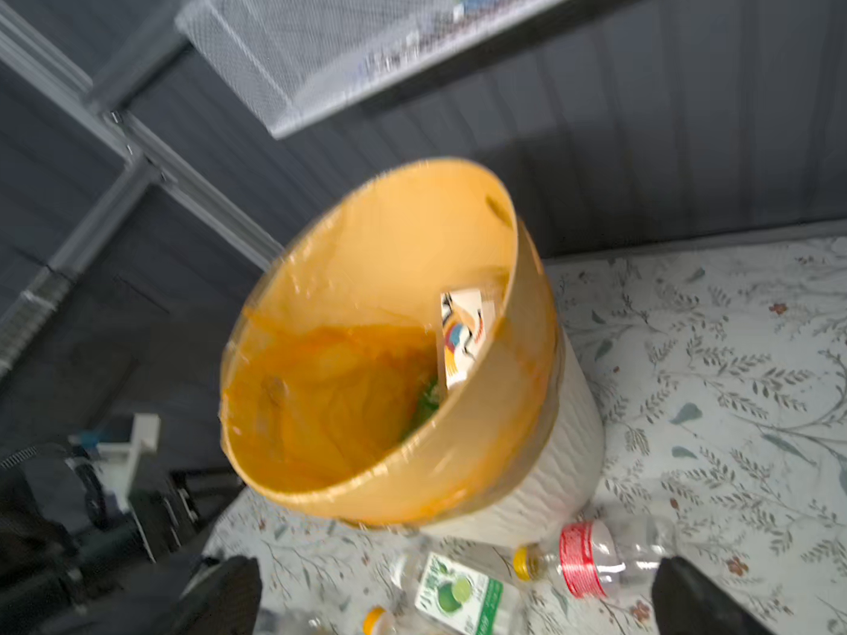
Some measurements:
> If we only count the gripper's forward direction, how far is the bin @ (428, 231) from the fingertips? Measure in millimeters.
The gripper's remaining advance to be level with the bin @ (428, 231) is 336 mm.
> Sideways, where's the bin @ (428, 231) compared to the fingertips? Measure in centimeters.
To line the gripper up with the bin @ (428, 231), it needs to move 2.4 cm to the left.
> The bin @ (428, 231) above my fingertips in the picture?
Yes.
